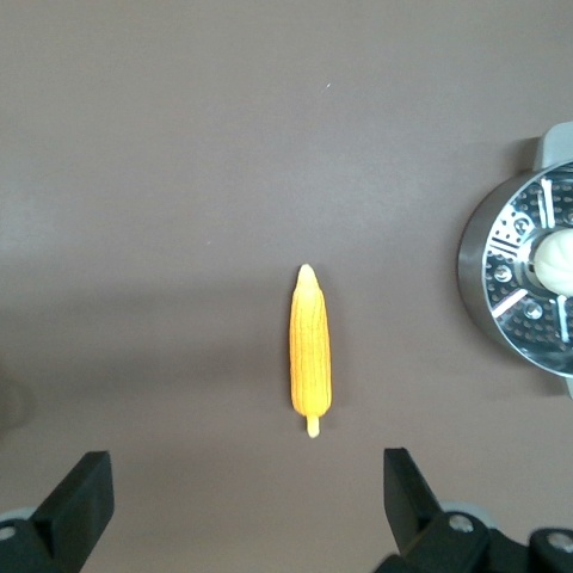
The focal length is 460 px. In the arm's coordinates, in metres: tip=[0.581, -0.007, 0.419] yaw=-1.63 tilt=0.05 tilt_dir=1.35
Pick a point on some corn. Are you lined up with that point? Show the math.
Corn: at (309, 337)
Spot straight below the gripper: (285, 300)
Error right in the picture ≈ 0.029 m
Error up in the picture ≈ -0.040 m
Picture right, in the arm's axes = (cos(yaw), sin(yaw)) = (cos(-1.63), sin(-1.63)) = (-0.059, -0.998)
Picture up, in the arm's axes = (-sin(yaw), cos(yaw)) = (0.998, -0.059)
Move = error right × picture right + error up × picture up = 0.029 × (-0.059, -0.998) + (-0.040) × (0.998, -0.059) = (-0.042, -0.027) m
Target = tip + move = (0.581, -0.007) + (-0.042, -0.027) = (0.539, -0.034) m
Length of the move = √((-0.042)² + (-0.027)²) = 0.050 m
Lined up (within 0.02 m)? 0.050 ≥ 0.02, so no
